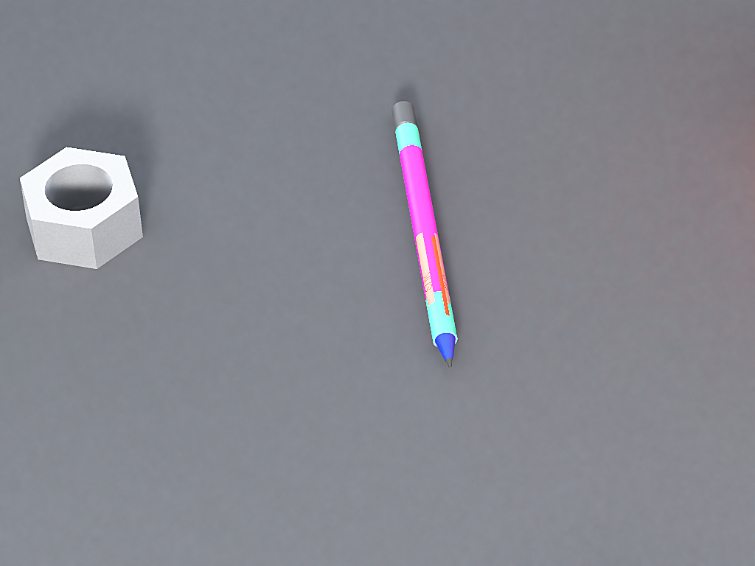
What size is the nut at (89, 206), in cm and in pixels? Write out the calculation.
Real size ≈ 3.3 cm
Opposite edges: (27, 217), (138, 198)
Apparent size = sqrt((138 - 27)^2 + (217 - 198)^2) = 113 px
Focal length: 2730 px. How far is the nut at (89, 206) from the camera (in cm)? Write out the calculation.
Distance from the camera = focal length * real size / apparent size = 2730 * 3.3 / 113 = 79.7 cm
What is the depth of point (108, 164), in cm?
81.8
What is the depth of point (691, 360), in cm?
77.9
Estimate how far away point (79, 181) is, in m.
0.82
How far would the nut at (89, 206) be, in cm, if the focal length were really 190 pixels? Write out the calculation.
Distance from the camera = focal length * real size / apparent size = 190 * 3.3 / 113 = 5.5 cm
